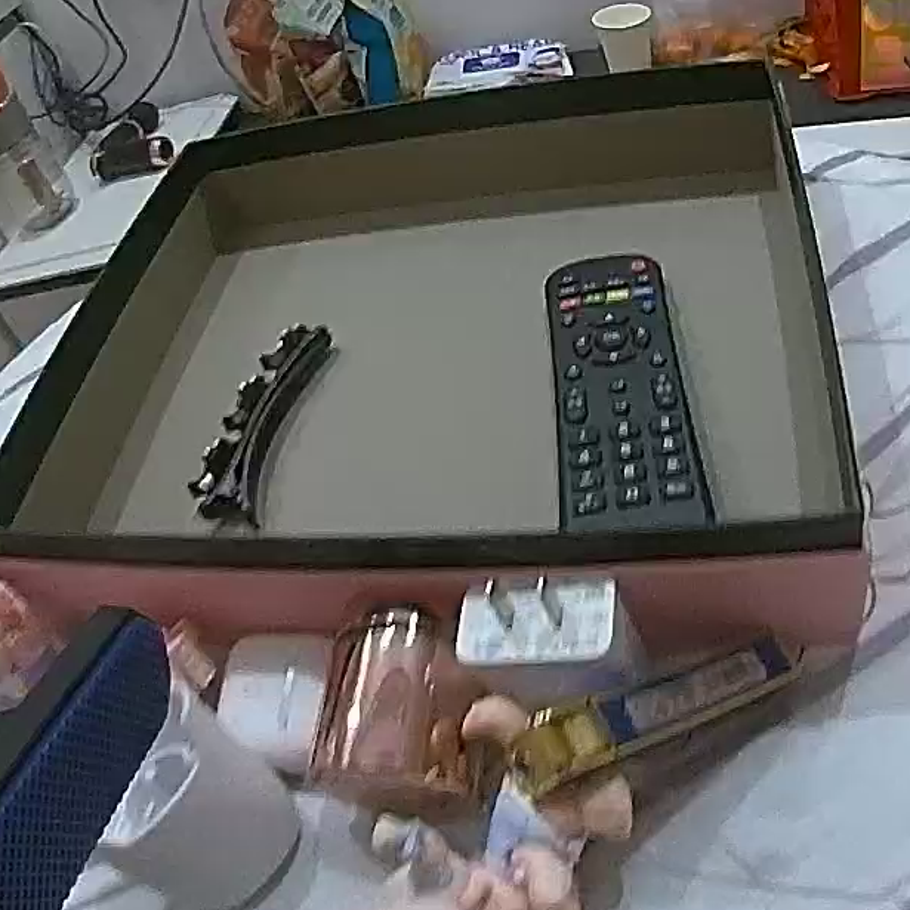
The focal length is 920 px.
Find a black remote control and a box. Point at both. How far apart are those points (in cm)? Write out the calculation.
Black remote control: at (631, 457), depth ≈ 27.7 cm
Box: at (416, 224), depth ≈ 42.2 cm
Gap in the image plane ≈ 12.7 cm
Depth gap = 42.2 − 27.7 = 14.5 cm
Distance = √(gap in the image plane² + depth gap²) = √(12.7² + 14.5²) = 19.3 cm
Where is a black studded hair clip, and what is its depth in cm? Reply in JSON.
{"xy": [228, 484], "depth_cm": 31.1}
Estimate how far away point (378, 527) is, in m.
0.300
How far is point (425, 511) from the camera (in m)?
0.302
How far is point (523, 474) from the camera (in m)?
0.304
